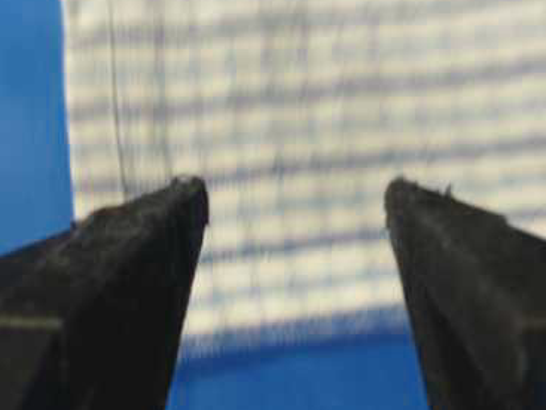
[request] Determine whether the spot at pixel (453, 77) is located at a distance greater than 20 centimeters from the camera. (Y/N)
[reply] Y
[request] Report the depth value at the spot at pixel (295, 306). No need to be exact.
[reply] 32 centimeters
[request] So is the spot at pixel (335, 80) further from the camera than 18 centimeters, would you say? (Y/N)
[reply] Y
[request] Not the pixel distance, the real one: how far is the spot at pixel (453, 77) from the spot at pixel (295, 306)? No need to be exact.
[reply] 10 centimeters
[request] quick q: the spot at pixel (76, 63) under 14 centimeters from the cam? (Y/N)
[reply] N
